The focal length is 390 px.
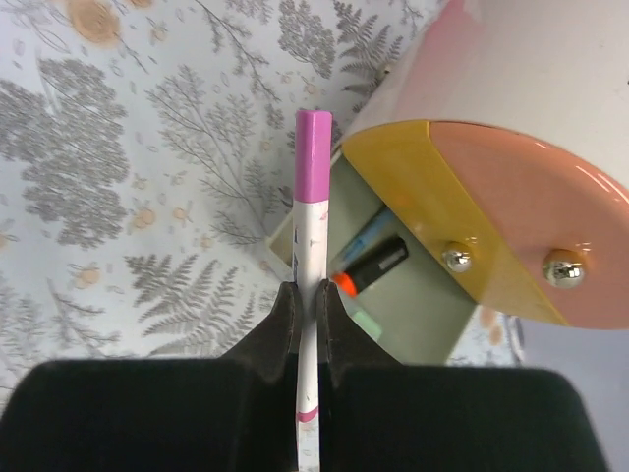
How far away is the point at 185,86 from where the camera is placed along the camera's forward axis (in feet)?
0.999

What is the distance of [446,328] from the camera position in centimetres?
36.7

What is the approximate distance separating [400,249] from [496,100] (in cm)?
20.7

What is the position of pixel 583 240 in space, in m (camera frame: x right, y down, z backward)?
(0.144, 0.000, -0.206)

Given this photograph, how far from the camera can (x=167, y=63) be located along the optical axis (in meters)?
0.296

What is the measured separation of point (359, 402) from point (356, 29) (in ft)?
1.360

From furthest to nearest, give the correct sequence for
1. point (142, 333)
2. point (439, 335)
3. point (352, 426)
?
point (439, 335), point (142, 333), point (352, 426)

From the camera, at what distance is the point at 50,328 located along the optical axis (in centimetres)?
27.4

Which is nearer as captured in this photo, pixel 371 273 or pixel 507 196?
pixel 507 196

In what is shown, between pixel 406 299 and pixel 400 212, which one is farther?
pixel 406 299

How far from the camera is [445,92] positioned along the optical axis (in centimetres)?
21.0

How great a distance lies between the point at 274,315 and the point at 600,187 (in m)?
0.162

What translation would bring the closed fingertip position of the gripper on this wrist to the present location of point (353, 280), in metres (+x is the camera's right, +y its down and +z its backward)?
(0.037, 0.018, -0.211)

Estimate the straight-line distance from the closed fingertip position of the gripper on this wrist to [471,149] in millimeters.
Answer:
115

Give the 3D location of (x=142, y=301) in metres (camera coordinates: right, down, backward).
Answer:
(-0.137, 0.048, -0.304)

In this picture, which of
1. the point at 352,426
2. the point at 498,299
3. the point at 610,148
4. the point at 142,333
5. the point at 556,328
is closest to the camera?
the point at 352,426

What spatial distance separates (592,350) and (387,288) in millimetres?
334

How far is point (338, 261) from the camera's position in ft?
1.193

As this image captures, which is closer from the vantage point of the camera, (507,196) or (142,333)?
(507,196)

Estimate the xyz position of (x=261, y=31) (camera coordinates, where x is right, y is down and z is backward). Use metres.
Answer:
(-0.046, -0.180, -0.332)

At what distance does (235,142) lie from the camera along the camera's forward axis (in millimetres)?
329

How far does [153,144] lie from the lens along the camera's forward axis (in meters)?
0.297

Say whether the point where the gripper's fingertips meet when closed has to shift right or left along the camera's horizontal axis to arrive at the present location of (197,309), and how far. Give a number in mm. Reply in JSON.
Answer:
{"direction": "left", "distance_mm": 98}

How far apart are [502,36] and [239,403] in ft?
0.792

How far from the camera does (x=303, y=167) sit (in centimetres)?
11.6

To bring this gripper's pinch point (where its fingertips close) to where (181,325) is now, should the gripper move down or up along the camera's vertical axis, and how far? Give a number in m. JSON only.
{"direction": "down", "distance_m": 0.052}

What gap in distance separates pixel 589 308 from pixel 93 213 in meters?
0.354
